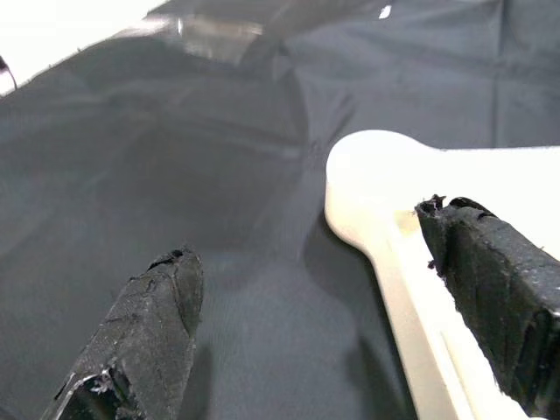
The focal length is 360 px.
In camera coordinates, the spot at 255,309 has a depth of 19.8 centimetres.
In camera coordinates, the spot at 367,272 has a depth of 21.7 centimetres.
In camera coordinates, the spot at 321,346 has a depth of 18.5 centimetres.
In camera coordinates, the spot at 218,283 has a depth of 20.8 centimetres.
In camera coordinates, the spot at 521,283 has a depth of 6.4 centimetres.
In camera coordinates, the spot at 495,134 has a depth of 29.1 centimetres.
